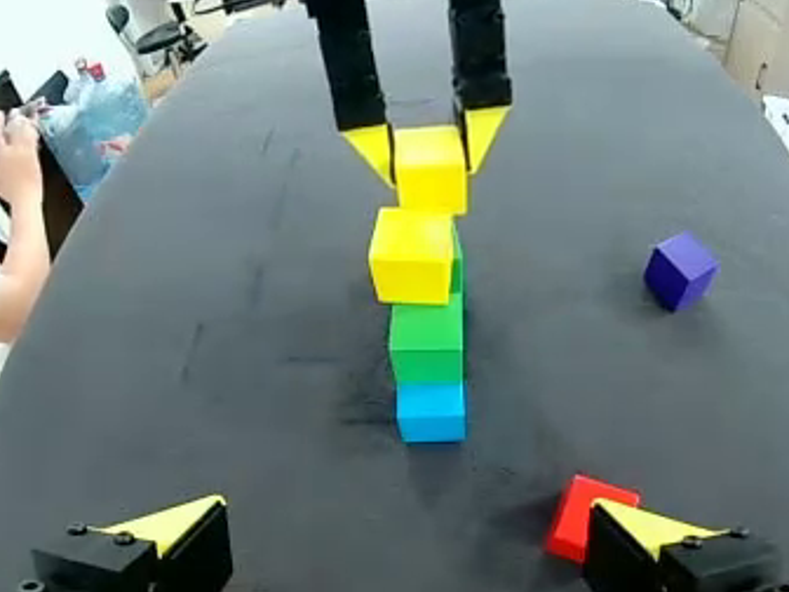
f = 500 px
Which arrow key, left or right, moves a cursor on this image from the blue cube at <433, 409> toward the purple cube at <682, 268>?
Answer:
right
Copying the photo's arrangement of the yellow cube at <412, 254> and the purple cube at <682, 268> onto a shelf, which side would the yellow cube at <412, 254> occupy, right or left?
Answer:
left
